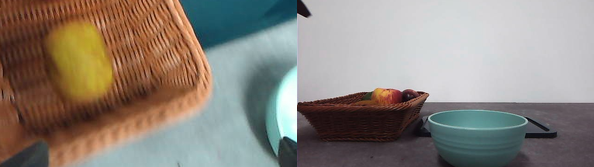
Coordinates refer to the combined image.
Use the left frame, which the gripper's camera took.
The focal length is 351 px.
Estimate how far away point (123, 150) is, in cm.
32.9
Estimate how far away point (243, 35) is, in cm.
40.6
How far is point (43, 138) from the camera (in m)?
0.29
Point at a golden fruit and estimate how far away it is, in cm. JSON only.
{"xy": [79, 61], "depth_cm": 28.6}
